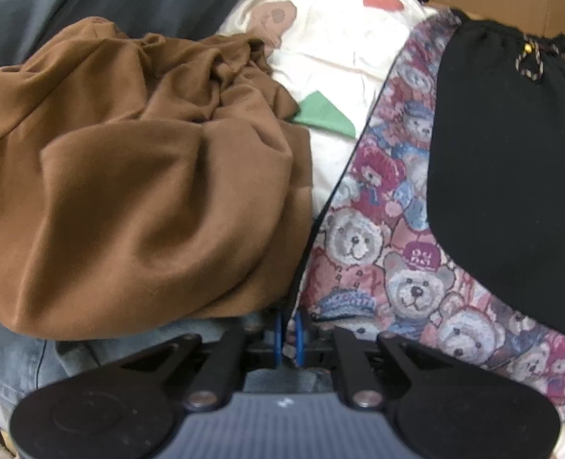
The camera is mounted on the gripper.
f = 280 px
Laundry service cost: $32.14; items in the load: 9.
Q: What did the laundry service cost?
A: The laundry service cost $32.14.
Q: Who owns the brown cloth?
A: Can't tell from the photo.
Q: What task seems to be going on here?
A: Picking up or sorting clothes or fabrics.
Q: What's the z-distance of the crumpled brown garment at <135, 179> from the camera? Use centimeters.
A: 12.1
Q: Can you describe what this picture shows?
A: A dark gripper is at the edge of a pile of fabrics, with crumpled brown cloth on the left and a black piece with a colourful teddy-bear print on the right.
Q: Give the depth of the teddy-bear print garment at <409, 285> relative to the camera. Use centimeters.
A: 16.5
